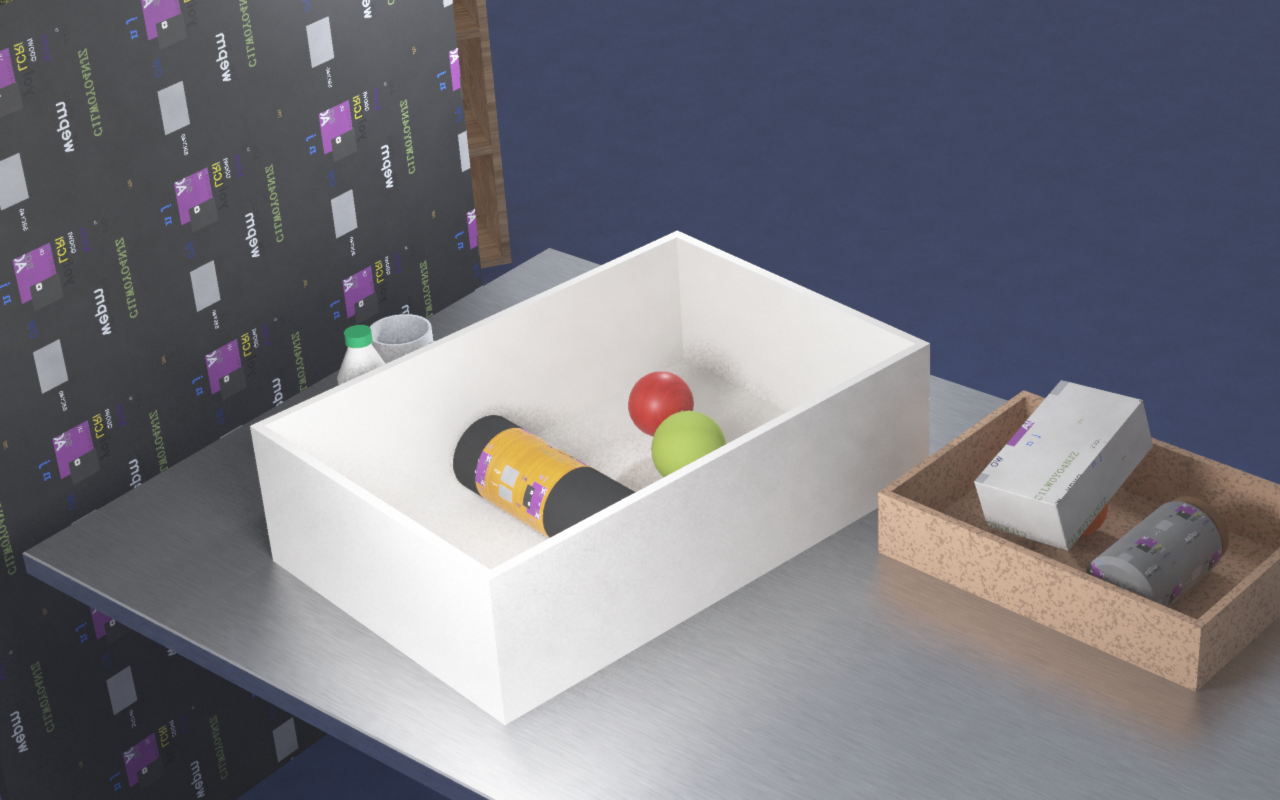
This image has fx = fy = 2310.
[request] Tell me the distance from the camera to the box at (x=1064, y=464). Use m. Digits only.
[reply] 2.33
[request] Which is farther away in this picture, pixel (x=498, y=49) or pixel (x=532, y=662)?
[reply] pixel (x=498, y=49)
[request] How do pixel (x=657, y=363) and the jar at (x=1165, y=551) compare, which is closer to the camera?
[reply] jar at (x=1165, y=551)
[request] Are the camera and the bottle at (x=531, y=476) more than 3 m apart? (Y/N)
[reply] N
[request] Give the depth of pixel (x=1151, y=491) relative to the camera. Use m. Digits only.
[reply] 2.47
